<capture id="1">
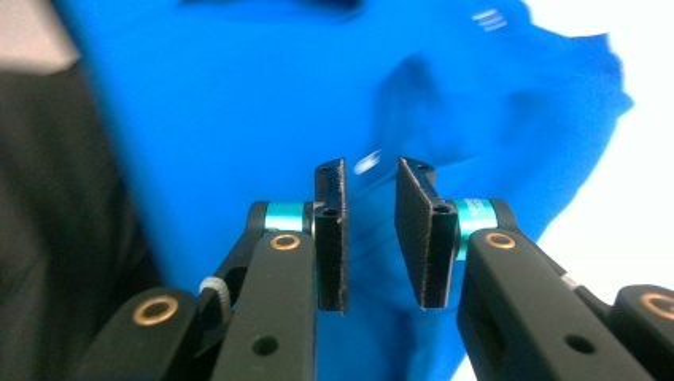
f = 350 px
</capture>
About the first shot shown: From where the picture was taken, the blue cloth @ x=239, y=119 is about 17.1 cm away.
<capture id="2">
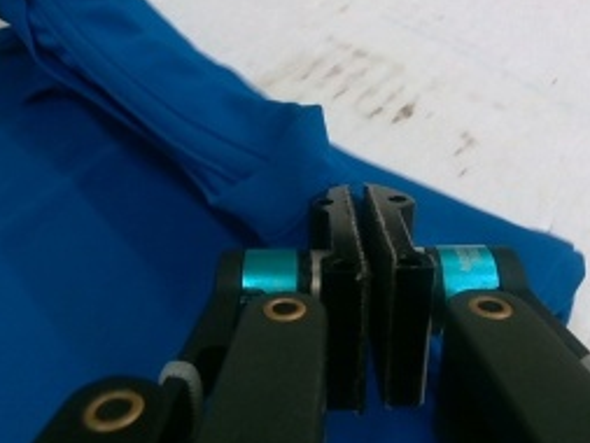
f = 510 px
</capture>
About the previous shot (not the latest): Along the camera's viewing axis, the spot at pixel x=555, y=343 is 5.0 cm out.
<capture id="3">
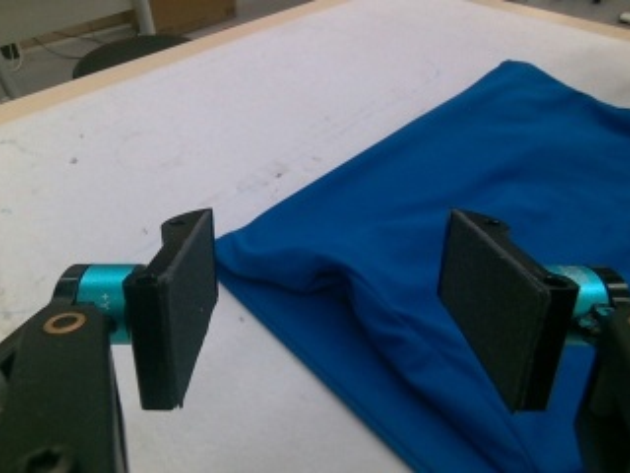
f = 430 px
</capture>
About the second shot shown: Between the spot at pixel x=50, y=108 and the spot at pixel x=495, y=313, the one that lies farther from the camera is the spot at pixel x=50, y=108.
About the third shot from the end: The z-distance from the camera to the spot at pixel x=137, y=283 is 33.5 cm.
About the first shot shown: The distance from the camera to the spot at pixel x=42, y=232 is 26.1 cm.
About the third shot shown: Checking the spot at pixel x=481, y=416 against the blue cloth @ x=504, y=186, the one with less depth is the spot at pixel x=481, y=416.
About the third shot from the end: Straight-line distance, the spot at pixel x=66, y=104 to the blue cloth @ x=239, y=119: 25.9 cm.
